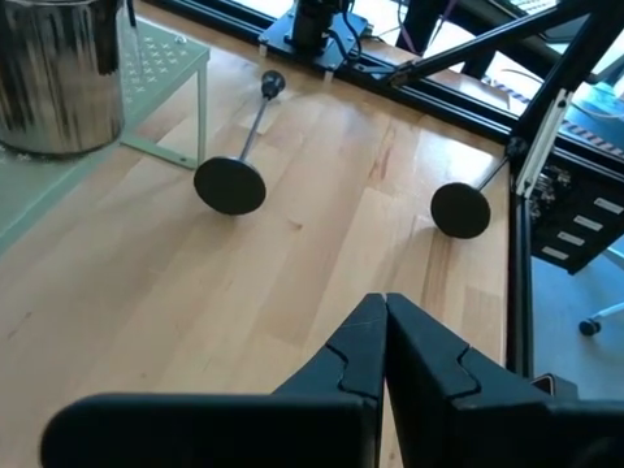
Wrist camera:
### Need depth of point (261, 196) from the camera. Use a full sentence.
The distance between the camera and point (261, 196) comes out to 42.2 cm.

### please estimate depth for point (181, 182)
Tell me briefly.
Point (181, 182) has a depth from the camera of 45.7 cm.

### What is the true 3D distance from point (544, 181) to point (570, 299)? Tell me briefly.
From point (544, 181) to point (570, 299) it is 117.6 cm.

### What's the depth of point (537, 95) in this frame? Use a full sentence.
The distance between the camera and point (537, 95) comes out to 58.1 cm.

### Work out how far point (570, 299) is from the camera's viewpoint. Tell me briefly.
The photo places point (570, 299) at a depth of 159.1 cm.

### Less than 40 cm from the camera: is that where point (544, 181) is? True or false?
false

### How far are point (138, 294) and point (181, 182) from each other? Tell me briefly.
Going straight from point (138, 294) to point (181, 182) covers 13.8 cm.

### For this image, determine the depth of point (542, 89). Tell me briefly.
Point (542, 89) lies at roughly 57.2 cm from the camera.

